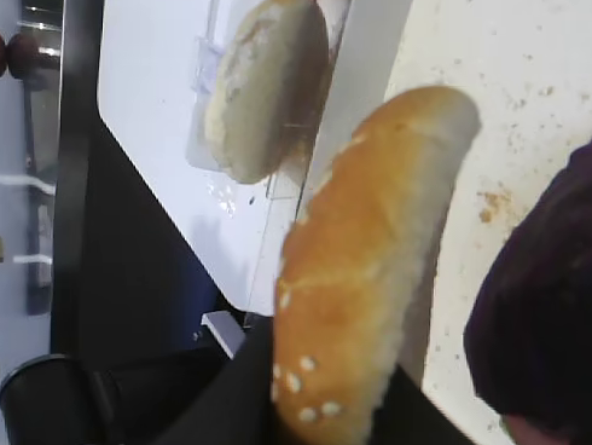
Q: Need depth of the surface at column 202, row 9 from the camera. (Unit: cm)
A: 42.3
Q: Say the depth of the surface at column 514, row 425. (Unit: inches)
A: 6.1
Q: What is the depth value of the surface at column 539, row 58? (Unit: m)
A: 0.190
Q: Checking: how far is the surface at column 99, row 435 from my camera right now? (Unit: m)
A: 0.408
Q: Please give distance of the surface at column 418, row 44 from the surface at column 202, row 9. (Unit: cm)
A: 23.5
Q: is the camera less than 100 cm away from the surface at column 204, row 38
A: Yes.
